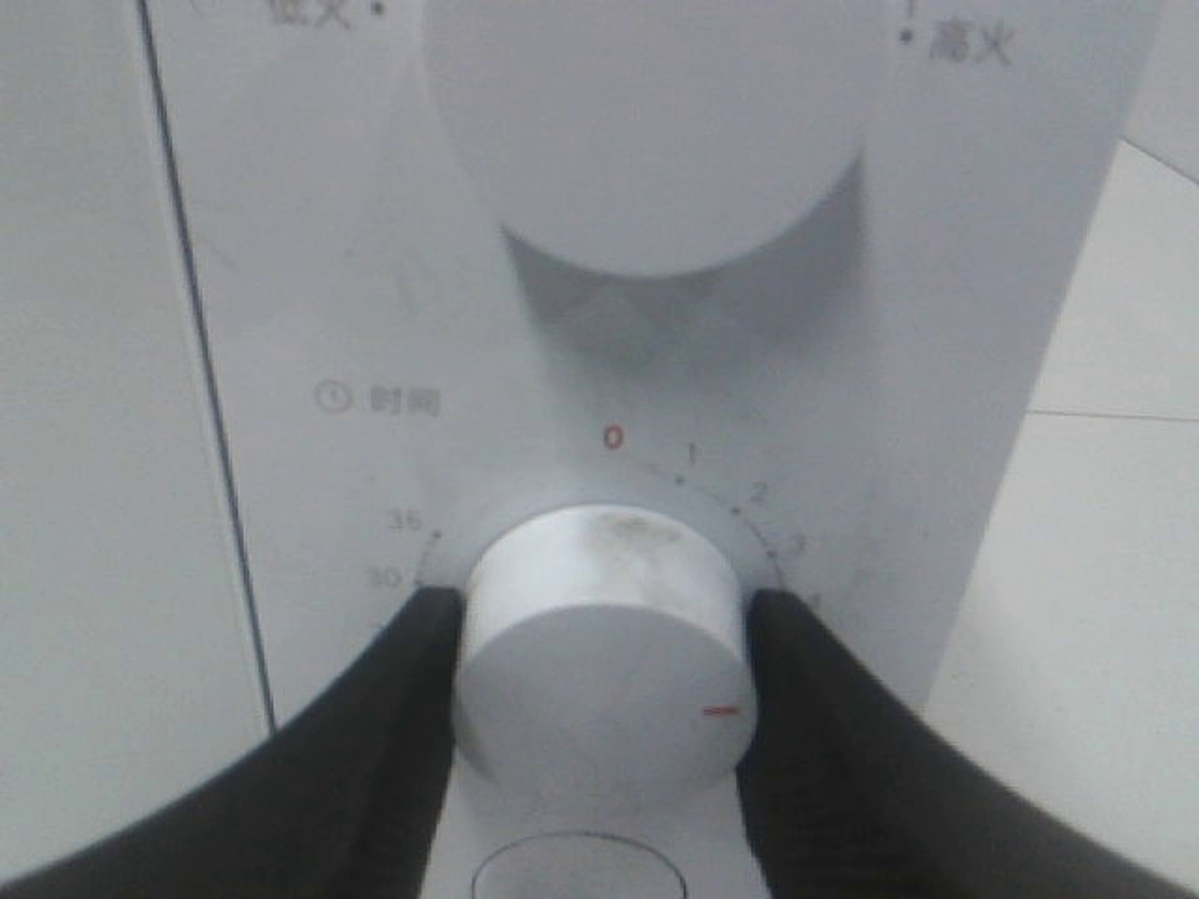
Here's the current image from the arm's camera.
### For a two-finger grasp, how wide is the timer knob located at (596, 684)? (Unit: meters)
0.032 meters.

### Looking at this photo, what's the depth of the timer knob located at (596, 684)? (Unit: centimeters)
10.5 centimeters.

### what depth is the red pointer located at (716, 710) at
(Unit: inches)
4.2 inches.

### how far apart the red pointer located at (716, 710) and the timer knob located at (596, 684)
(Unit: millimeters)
14 millimeters.

